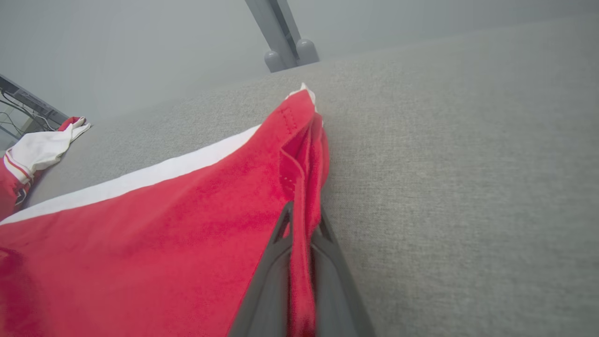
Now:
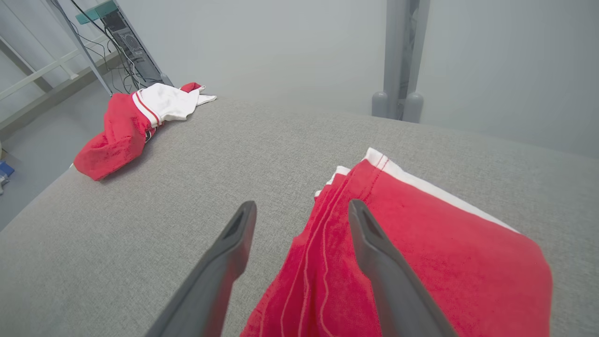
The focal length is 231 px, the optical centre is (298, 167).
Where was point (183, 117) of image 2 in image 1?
[53, 159]
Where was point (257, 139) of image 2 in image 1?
[112, 154]
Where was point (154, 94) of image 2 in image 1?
[22, 147]
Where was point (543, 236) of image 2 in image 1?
[367, 145]
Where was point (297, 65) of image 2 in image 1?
[182, 57]
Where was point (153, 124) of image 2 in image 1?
[23, 180]
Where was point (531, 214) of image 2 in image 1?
[358, 125]
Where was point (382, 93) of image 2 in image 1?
[271, 53]
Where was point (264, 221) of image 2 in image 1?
hidden
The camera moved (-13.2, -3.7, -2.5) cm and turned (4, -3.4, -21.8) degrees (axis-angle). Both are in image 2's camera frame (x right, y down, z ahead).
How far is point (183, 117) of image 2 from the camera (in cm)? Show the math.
In image 1: (53, 159)
Lens distortion: too large to triangulate
Depth by eye ≈ 39.0 cm
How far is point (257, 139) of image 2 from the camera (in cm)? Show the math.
In image 1: (112, 154)
Lens distortion: small
Corrected for the turn = (112, 154) rotated by (-4, 3.4, 21.8) degrees = (149, 108)
Parallax in x = 149 − 257 = -108 px
Pixels from centre = 149 − 298 = -149 px
Depth = (focal length × move right − pixels from centre × move ahead) ÷ parallax = (231 × (-13.2) − (-149) × (-2.5)) ÷ (-108) = (-3049.2 − 372.5) ÷ (-108) = -3421.7 ÷ (-108) = 31.7 cm
